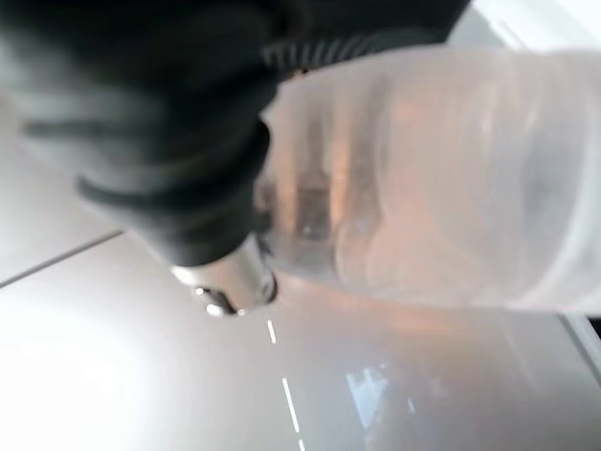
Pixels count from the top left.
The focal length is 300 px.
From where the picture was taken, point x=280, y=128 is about 10.1 centimeters away.
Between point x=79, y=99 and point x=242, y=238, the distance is 4.9 centimeters.
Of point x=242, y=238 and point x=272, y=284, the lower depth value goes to point x=242, y=238.
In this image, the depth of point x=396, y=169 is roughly 8.7 centimeters.
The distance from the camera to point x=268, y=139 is 7.5 centimeters.
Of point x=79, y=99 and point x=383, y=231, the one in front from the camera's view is point x=79, y=99.
